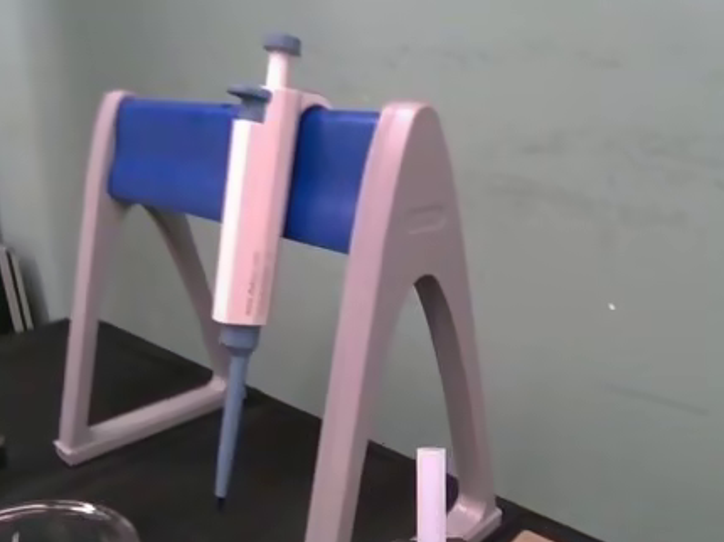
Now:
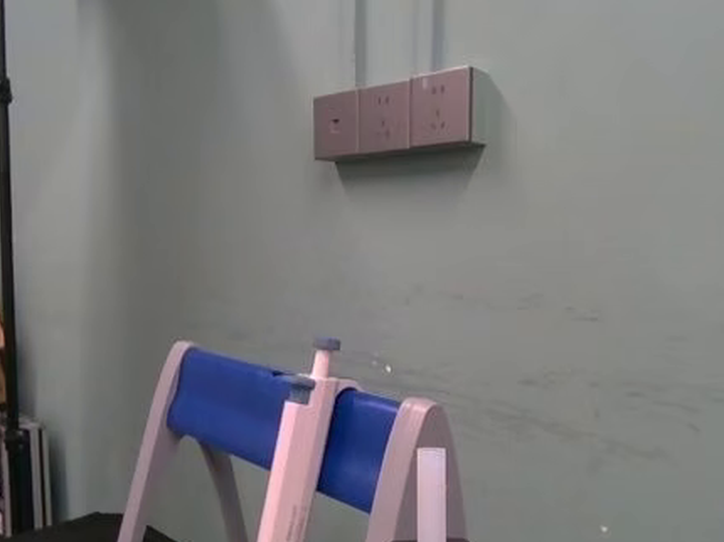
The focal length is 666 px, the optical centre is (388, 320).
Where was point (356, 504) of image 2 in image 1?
[331, 246]
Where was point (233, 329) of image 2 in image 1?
hidden
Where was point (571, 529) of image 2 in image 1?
[575, 310]
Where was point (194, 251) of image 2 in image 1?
[143, 33]
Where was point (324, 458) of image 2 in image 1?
[289, 195]
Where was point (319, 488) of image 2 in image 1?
[285, 233]
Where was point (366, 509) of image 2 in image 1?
[343, 249]
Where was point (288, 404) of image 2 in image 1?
[238, 123]
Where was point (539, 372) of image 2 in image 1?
[544, 137]
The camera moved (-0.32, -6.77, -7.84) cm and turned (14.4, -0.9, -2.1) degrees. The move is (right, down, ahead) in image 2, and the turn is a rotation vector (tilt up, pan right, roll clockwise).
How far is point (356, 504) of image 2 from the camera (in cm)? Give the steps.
Match in image 1: (331, 246)
Lens distortion: small
With the camera's turn undone = (331, 246) rotated by (-14.4, 0.9, 2.1) degrees = (341, 412)
Disparity in y = 412 - 504 = -92 px
Pixels from centre = 412 - 320 = 92 px
Depth = (focal length × move down - pixels from centre × move ahead) / disparity = (666 × (-6.77) - 92 × (-7.84)) / (-92) = (-4508.82 - (-721.28)) / (-92) = -3787.54 / (-92) = 41.2 cm
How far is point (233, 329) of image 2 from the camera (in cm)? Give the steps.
Match in image 1: hidden, so can't triangulate
Depth ≈ 113.5 cm
